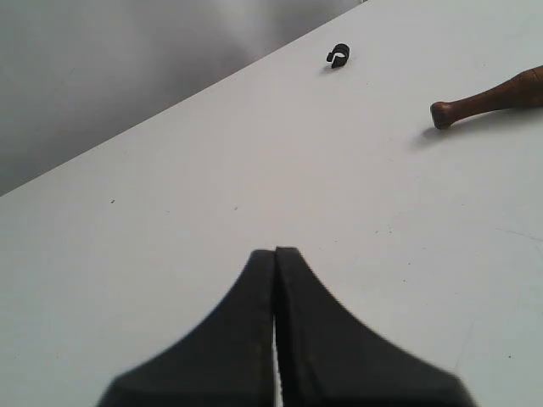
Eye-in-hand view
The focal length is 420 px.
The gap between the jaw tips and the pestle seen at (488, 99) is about 28.8cm.
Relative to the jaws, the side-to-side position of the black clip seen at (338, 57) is 8.4cm right.
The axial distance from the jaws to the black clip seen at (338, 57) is 44.0cm.
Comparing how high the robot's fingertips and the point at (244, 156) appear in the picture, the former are lower.
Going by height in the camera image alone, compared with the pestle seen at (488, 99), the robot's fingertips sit lower.
